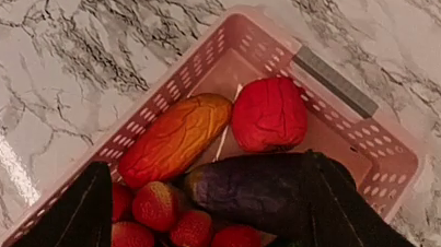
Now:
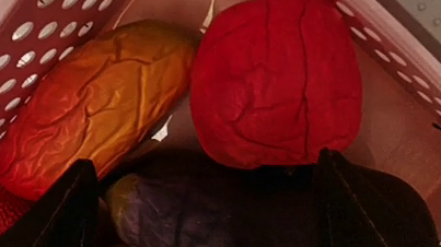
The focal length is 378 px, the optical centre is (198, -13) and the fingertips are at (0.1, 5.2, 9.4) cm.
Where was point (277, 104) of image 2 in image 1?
[272, 114]
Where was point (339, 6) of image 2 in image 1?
[294, 82]
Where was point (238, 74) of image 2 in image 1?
[256, 104]
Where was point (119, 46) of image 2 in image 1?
[199, 100]
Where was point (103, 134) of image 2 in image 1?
[191, 140]
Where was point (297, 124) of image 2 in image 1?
[280, 120]
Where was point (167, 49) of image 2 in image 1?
[221, 103]
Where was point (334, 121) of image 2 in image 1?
[295, 120]
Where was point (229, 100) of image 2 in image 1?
[253, 113]
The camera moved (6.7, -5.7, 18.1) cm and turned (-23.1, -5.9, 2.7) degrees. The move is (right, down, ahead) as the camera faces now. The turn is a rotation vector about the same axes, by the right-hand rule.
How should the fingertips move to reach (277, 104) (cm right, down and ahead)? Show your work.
In image 1: (272, 114)
Lens distortion: small
Corrected for the turn = (272, 114) rotated by (23.1, 5.9, -2.7) degrees = (311, -46)
Parallax in y = -46 − 104 = -150 px
Pixels from centre = -46 − (-13) = -33 px
Depth = (focal length × move down − pixels from centre × move ahead) / parallax = (378 × (-5.7) − (-33) × 18.1) / (-150) = (-2154.6 − (-597.3)) / (-150) = -1557.3 / (-150) = 10.4 cm
Right of the camera ≈ 2.3 cm
Down from the camera ≈ 3.4 cm
From the fingertips = (right, down, depth) − fingertips = (2.3, 3.4, 10.4) − (0.1, 5.2, 9.4) = (2.2, -1.8, 1.0) cm
Between the fingers? no
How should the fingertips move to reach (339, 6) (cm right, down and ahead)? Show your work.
In image 1: (294, 82)
Lens distortion: too large to triangulate
Depth ≈ 13.3 cm
Right of the camera ≈ 5.2 cm
Down from the camera ≈ 0.7 cm
From the fingertips = (right, down, depth) − fingertips = (5.2, 0.7, 13.3) − (0.1, 5.2, 9.4) = (5.1, -4.5, 3.9) cm
Between the fingers? no
